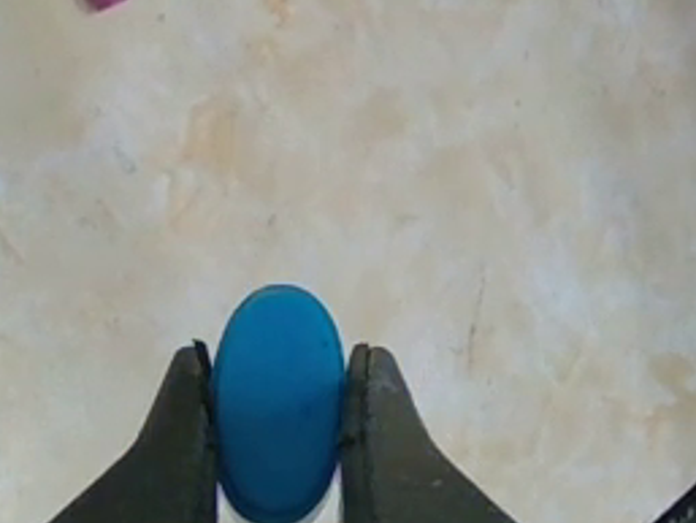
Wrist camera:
Measured from the camera, the surface at (9, 315) is 0.260 m away.
In this photo, of the surface at (301, 55) and the surface at (1, 321), the more distant one is the surface at (301, 55).
Relative to the camera, the surface at (686, 448) sits at a depth of 0.443 m.
The surface at (459, 247) sits 0.367 m from the camera.
In the real scene, the surface at (686, 448) and the surface at (545, 218) are separated by 0.112 m, point to point.
From the viewpoint of this photo, the surface at (656, 63) is 0.458 m away.
Going straight from the surface at (1, 321) to the surface at (301, 55) covers 0.120 m.
The estimated depth of the surface at (545, 218) from the camera is 0.398 m.
